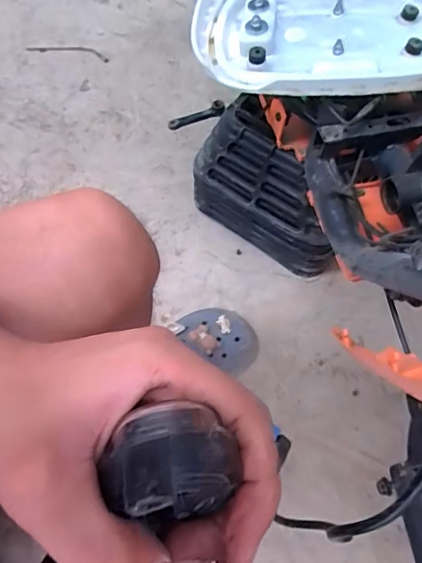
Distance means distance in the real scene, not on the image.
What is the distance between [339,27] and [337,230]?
284mm

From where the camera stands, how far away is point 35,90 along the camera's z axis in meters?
0.924

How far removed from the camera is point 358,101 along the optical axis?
0.521 metres

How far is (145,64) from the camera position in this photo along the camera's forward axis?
1011mm

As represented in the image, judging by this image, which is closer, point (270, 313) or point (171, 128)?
point (270, 313)

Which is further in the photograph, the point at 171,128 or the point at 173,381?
the point at 171,128

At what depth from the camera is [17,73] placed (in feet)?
3.092

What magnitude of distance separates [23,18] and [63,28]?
0.306 ft

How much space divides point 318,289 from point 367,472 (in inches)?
10.73

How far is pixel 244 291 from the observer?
783 mm

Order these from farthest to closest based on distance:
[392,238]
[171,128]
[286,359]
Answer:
[171,128] → [286,359] → [392,238]

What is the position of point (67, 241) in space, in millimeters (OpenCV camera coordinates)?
(-84, -24, 274)

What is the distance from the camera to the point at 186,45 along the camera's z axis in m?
1.001

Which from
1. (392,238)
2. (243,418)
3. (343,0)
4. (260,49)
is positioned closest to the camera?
(243,418)

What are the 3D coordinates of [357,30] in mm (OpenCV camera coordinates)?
(183, -314, 568)

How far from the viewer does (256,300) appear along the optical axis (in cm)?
77.7

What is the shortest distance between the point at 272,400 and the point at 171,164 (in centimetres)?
46.5

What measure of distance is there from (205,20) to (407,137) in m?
0.296

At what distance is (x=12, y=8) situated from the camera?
3.287 feet

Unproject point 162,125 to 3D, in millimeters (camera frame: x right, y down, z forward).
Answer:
(-97, -312, 924)

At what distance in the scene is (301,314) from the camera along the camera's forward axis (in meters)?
0.759

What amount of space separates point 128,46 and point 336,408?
2.833 ft

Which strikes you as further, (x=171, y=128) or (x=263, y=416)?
(x=171, y=128)
